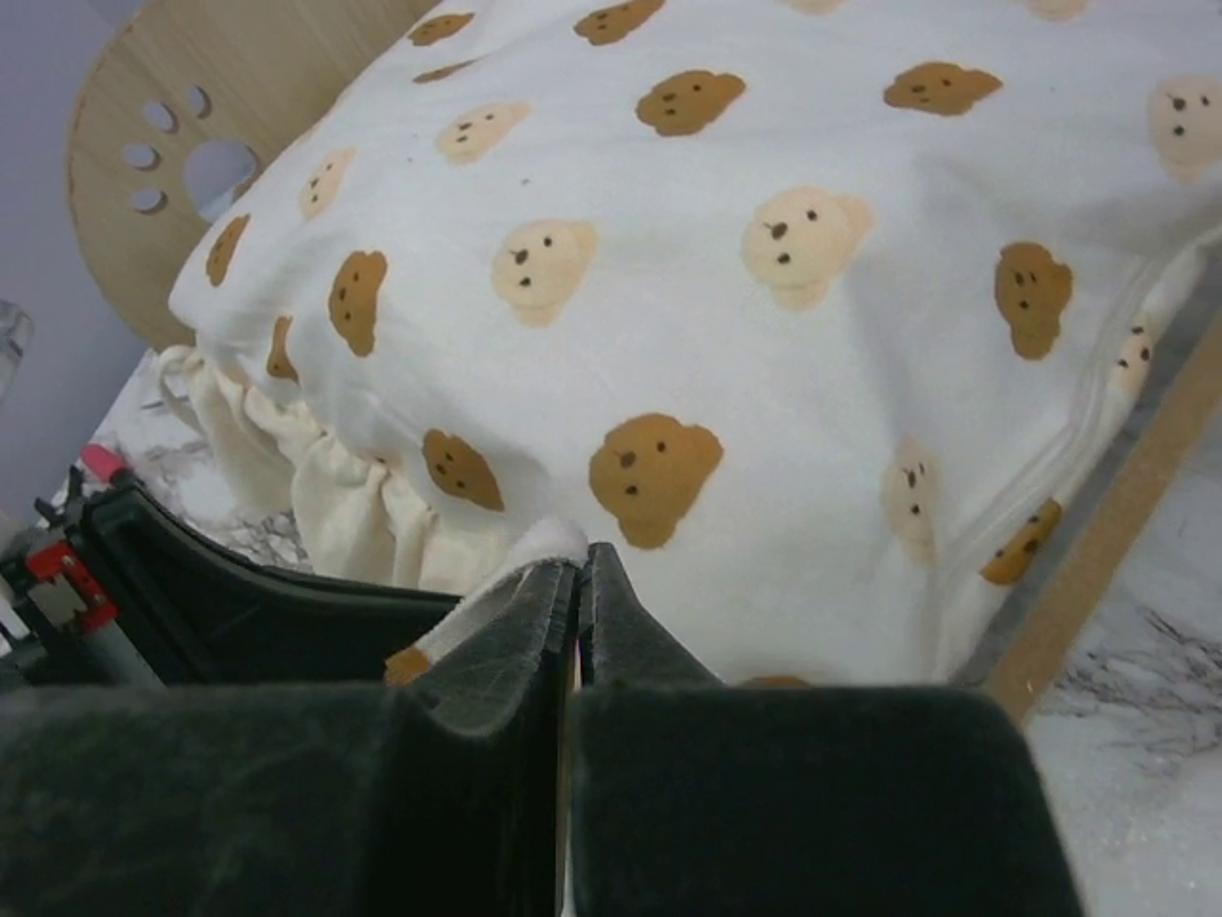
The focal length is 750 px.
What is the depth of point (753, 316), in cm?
22.2
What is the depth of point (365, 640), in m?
0.205
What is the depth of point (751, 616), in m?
0.202
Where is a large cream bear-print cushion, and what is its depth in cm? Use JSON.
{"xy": [764, 287], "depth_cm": 22.2}
